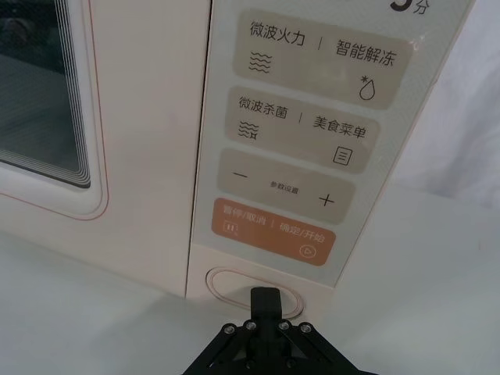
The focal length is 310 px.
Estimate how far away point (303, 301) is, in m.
0.165
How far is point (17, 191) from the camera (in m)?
0.187
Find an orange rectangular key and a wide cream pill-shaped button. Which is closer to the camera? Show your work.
Orange rectangular key: pixel (271, 241), depth ≈ 14.9 cm
Wide cream pill-shaped button: pixel (234, 284), depth ≈ 17.2 cm
Compare the depths: 14.9 < 17.2
Answer: orange rectangular key
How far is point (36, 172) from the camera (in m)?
0.180
